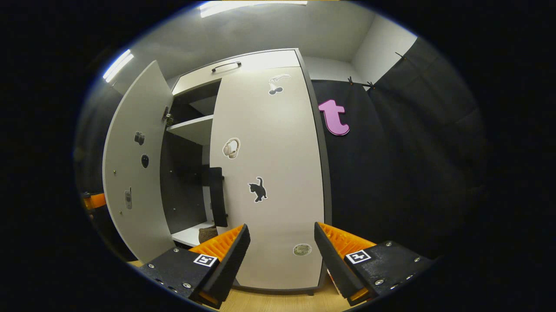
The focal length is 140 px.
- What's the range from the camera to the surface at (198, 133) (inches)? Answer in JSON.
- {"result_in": 18.3}
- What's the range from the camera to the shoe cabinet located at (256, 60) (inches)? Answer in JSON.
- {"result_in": 14.1}
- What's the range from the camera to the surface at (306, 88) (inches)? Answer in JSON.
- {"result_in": 12.2}
